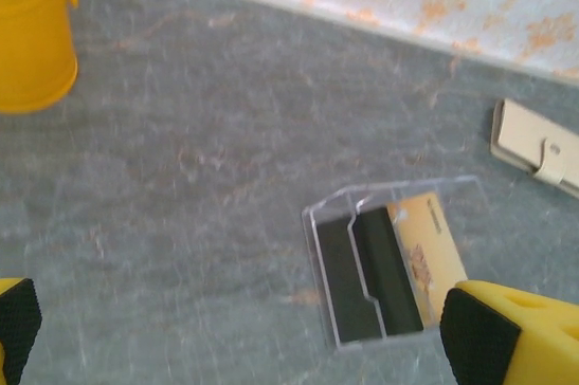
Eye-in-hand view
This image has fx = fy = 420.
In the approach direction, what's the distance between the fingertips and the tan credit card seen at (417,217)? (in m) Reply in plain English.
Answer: Measured along the approach axis, the fingertips are short of the tan credit card seen at (417,217) by 0.178 m.
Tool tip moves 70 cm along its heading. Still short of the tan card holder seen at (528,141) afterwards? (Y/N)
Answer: N.
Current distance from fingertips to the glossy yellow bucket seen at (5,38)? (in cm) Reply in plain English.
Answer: The gap from the gripper tips to the glossy yellow bucket seen at (5,38) is around 25.9 cm.
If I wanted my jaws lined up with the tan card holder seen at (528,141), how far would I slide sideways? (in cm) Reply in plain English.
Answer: To be in line with the tan card holder seen at (528,141), the fingertips should slide 28.5 cm to the right.
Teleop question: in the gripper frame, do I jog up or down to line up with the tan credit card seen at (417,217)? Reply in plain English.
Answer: In the gripper frame, the vertical direction toward the tan credit card seen at (417,217) is down.
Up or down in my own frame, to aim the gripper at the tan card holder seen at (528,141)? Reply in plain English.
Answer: To aim directly at the tan card holder seen at (528,141), the end effector must shift, in its own frame, down.
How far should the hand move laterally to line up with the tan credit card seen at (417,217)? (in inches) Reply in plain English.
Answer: The lateral shift required before the jaws line up with the tan credit card seen at (417,217) is 5.0 in to the right.
